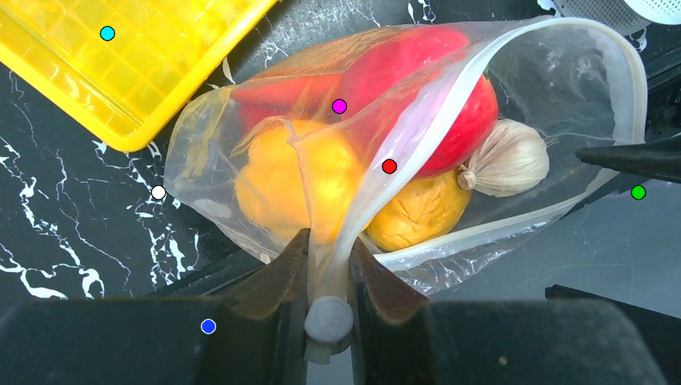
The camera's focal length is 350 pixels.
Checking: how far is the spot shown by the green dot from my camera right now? 46.2 cm.
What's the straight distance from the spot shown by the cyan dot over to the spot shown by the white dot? 14.8 cm.
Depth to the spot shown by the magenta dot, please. 17.6 cm.
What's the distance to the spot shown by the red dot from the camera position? 9.9 cm.
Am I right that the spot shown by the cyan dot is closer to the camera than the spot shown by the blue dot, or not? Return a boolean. False
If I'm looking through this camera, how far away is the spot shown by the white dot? 34.2 cm.
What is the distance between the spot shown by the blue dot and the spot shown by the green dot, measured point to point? 60.2 cm.
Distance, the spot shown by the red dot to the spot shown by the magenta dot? 8.6 cm.
